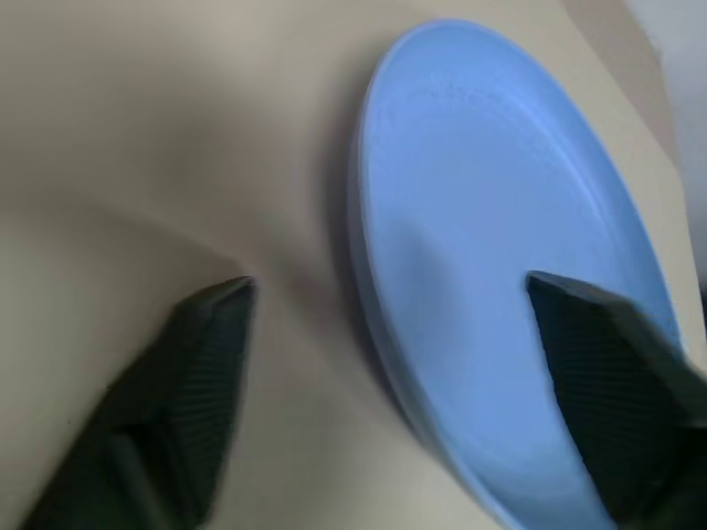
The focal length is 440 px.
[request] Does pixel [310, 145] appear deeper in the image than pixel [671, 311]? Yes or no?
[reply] No.
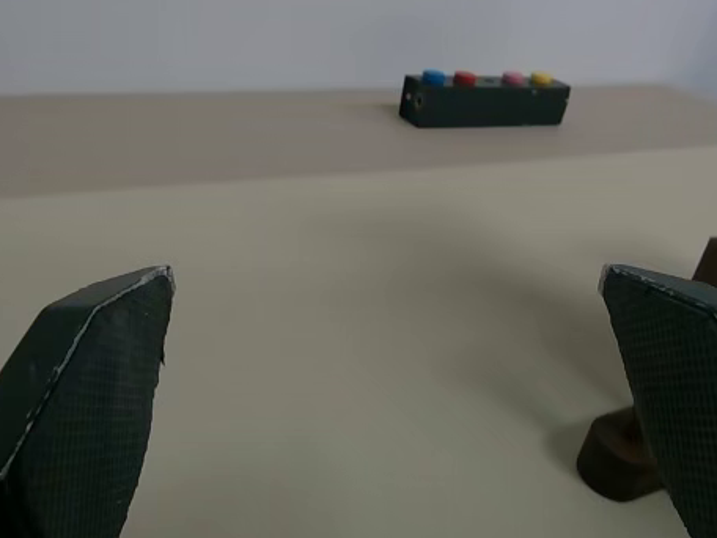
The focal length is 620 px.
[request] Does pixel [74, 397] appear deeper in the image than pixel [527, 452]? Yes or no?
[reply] No.
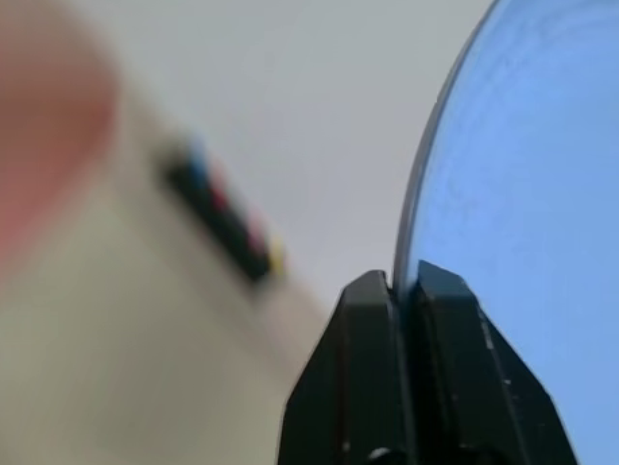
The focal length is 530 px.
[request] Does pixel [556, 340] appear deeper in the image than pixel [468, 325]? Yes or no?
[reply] Yes.
